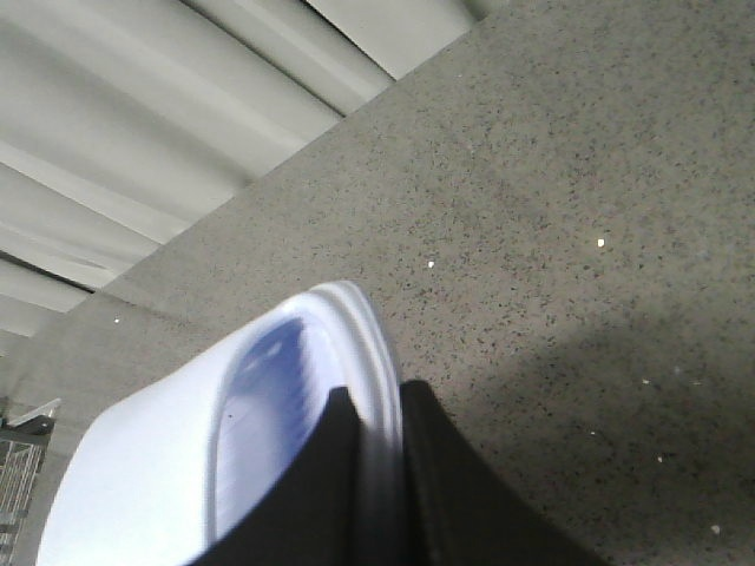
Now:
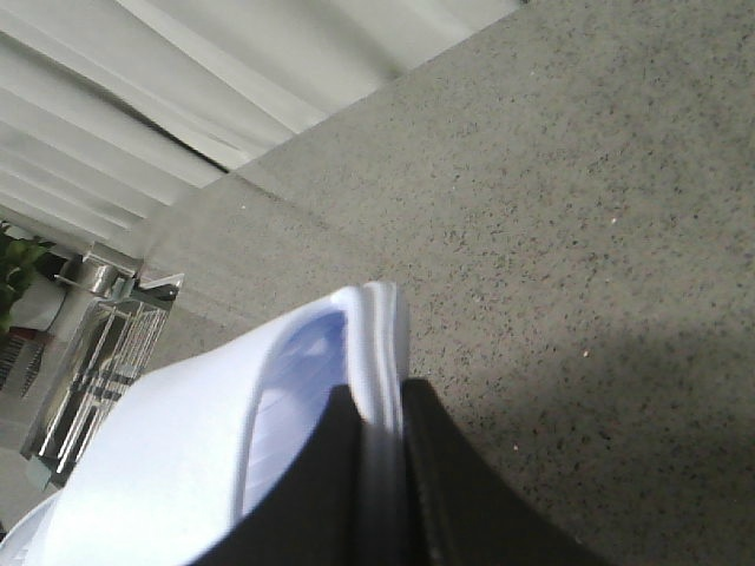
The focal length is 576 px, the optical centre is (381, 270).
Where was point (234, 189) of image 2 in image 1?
[103, 306]
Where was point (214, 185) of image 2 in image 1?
[80, 307]
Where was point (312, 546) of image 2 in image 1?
on the gripper
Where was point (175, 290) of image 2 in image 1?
[49, 422]
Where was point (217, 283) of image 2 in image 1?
[99, 398]
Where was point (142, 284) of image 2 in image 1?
[9, 422]
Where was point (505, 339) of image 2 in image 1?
hidden
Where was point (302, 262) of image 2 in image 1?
[187, 355]
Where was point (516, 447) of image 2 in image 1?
hidden
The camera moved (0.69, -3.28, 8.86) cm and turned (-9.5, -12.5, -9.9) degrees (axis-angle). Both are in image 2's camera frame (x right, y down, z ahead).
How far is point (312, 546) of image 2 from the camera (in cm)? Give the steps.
Same point in image 1: it moves with the camera, so can't triangulate
Estimated depth ≈ 6.4 cm
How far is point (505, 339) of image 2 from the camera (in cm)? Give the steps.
Same point in image 1: hidden, so can't triangulate
Estimated depth ≈ 34.1 cm
